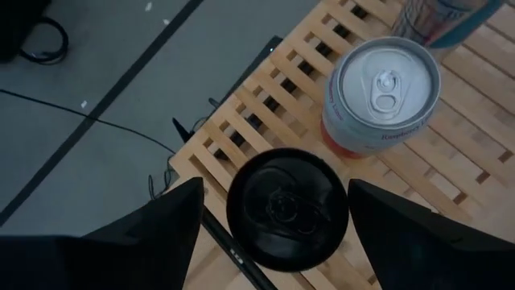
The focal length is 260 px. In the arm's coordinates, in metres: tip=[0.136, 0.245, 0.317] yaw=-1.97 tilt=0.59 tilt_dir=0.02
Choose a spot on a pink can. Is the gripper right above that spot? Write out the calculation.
Pink can: at (385, 89)
Spot straight below the gripper: (285, 192)
Offset right in the picture ≈ 0.052 m
Offset up in the picture ≈ 0.055 m
Picture right, in the arm's axes = (cos(yaw), sin(yaw)) = (cos(-1.97), sin(-1.97)) = (-0.389, -0.921)
Picture up, in the arm's axes = (-sin(yaw), cos(yaw)) = (0.921, -0.389)
Move = offset right * picture right + offset up * picture up = 0.052 * (-0.389, -0.921) + 0.055 * (0.921, -0.389) = (0.030, -0.069) m
Target = tip + move = (0.136, 0.245) + (0.030, -0.069) = (0.166, 0.176) m
Length of the move = sqrt(0.030^2 + (-0.069)^2) = 0.075 m
Lined up (within 0.02 m)? 0.075 >= 0.02, so no
